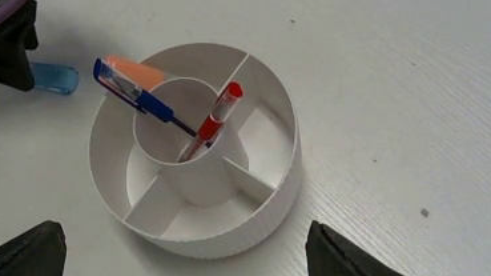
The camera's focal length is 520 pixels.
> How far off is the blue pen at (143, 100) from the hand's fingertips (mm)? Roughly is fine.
201 mm in a straight line.
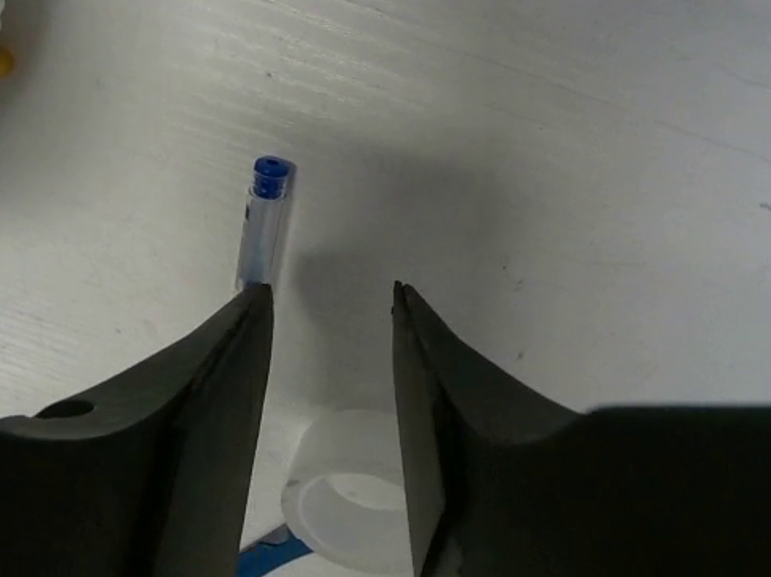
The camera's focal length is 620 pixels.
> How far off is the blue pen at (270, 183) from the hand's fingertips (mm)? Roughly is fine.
32 mm in a straight line.
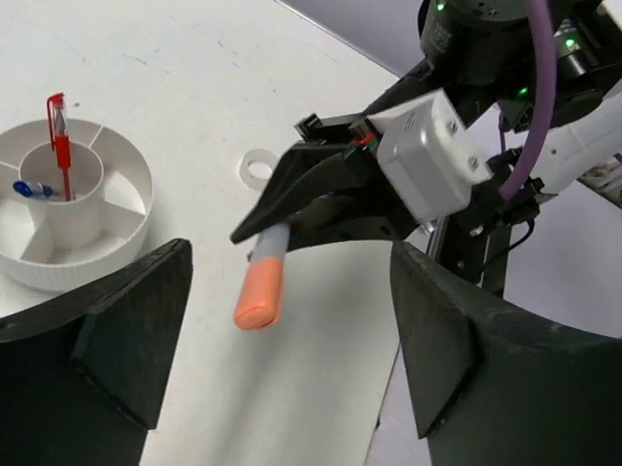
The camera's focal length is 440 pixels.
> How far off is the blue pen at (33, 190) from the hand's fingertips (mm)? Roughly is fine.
256 mm in a straight line.
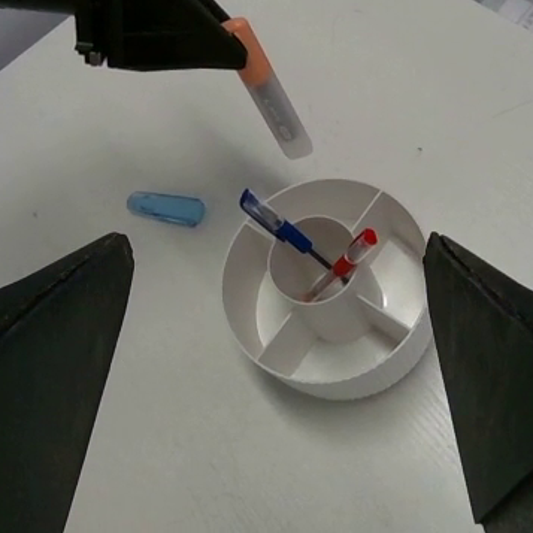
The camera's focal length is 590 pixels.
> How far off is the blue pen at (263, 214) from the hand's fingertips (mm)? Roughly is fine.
228 mm in a straight line.
